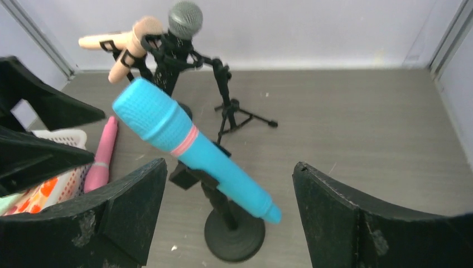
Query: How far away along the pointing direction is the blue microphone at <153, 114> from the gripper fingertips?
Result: Projected onto the approach axis, the distance from the fingertips to the blue microphone at <153, 114> comes to 5.5 centimetres.
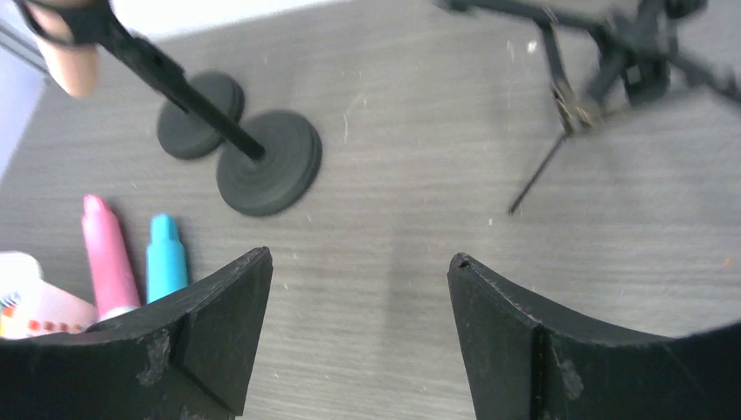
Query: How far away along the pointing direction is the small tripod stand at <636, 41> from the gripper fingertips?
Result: Projected onto the approach axis, the distance from the fingertips to the small tripod stand at <636, 41> comes to 14.2 centimetres.
